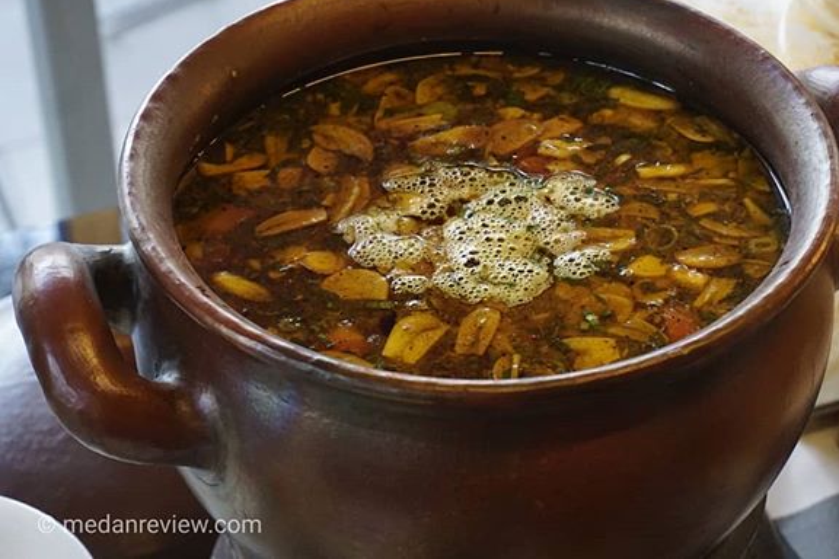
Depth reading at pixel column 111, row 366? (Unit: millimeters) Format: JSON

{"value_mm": 777}

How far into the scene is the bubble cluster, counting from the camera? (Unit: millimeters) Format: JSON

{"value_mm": 872}

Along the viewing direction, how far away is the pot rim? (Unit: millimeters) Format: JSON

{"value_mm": 722}

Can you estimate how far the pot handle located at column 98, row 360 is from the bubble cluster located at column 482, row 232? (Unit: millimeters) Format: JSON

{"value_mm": 181}

